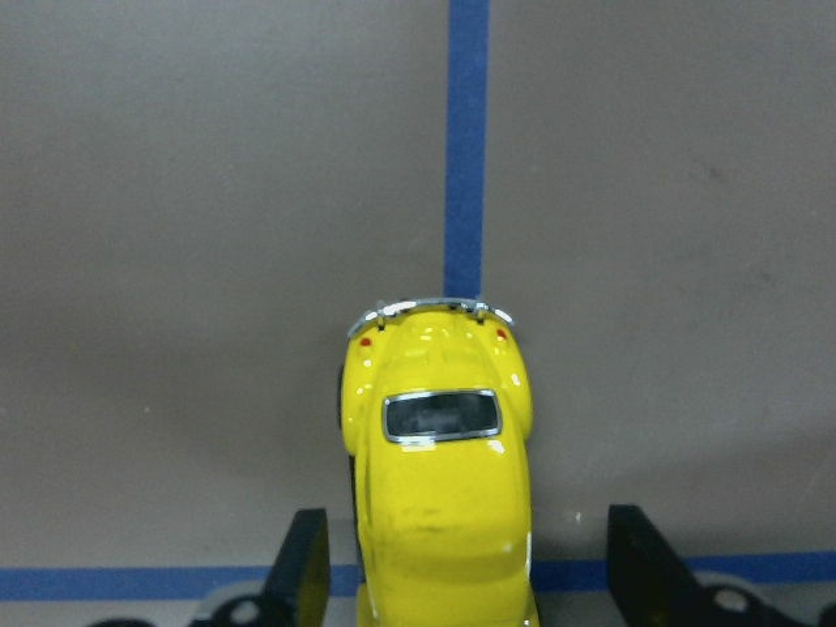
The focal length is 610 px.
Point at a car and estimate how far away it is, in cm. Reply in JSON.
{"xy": [436, 414], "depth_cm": 13.2}
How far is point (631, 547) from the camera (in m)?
0.135
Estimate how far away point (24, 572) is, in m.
0.168
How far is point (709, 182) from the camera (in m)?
0.162
